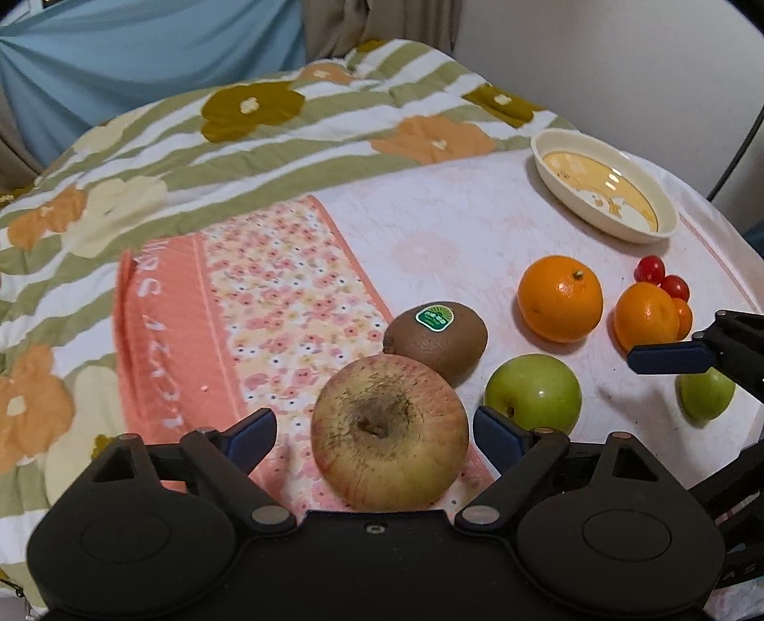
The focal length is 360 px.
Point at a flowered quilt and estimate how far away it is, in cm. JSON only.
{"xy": [239, 144], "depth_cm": 65.5}
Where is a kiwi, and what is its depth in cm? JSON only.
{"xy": [437, 342], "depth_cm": 18.4}
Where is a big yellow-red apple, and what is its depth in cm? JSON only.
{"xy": [389, 433], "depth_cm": 13.8}
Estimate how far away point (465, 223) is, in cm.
28.9
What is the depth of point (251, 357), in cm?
21.7
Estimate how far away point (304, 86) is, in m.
0.712
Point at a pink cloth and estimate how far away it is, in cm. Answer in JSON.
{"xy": [286, 318], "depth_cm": 23.3}
